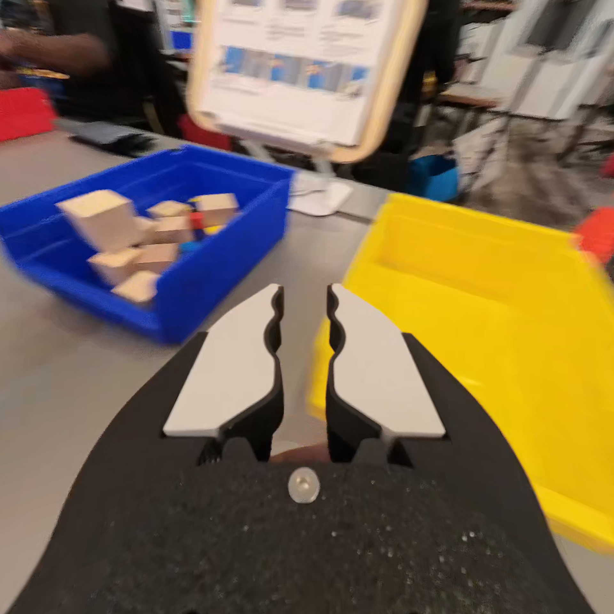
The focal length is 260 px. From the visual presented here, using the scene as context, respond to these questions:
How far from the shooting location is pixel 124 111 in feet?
3.819

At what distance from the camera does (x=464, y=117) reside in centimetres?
335.1

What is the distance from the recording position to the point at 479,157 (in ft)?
6.088

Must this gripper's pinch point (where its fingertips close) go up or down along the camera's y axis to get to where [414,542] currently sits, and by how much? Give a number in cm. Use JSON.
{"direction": "down", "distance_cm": 4.9}

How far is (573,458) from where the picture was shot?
196 mm

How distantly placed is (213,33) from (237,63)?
0.064 meters

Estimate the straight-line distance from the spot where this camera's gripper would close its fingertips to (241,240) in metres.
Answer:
0.194

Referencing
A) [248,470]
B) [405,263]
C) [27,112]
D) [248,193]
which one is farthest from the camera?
[27,112]

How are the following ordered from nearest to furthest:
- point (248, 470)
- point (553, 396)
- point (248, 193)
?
point (248, 470) → point (553, 396) → point (248, 193)

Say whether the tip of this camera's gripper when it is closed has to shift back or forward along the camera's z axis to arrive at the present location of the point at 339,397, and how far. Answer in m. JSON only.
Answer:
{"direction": "back", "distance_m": 0.073}

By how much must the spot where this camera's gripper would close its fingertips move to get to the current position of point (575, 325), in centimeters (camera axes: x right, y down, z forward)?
(25.3, 2.7, 9.9)

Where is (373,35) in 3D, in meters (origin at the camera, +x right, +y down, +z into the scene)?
(0.091, -0.368, 0.349)

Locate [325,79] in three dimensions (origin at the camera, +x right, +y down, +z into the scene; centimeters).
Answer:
(2.7, -33.4, 37.8)

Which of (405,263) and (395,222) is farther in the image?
(405,263)

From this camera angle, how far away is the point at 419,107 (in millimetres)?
1346

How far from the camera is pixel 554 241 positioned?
302mm

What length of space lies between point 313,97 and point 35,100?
2.976ft

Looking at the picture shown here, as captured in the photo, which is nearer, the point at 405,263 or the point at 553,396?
the point at 553,396

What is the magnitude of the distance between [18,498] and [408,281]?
0.446m

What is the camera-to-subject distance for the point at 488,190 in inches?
94.20

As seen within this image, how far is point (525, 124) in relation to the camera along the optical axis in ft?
14.670

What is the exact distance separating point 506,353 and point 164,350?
15.22 inches

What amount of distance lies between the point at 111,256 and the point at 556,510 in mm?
462

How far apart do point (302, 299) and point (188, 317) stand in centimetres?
14.0

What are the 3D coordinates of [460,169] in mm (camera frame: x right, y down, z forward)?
(1140, -1019, 1908)

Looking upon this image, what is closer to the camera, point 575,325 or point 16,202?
point 575,325

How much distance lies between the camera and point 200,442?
60 millimetres
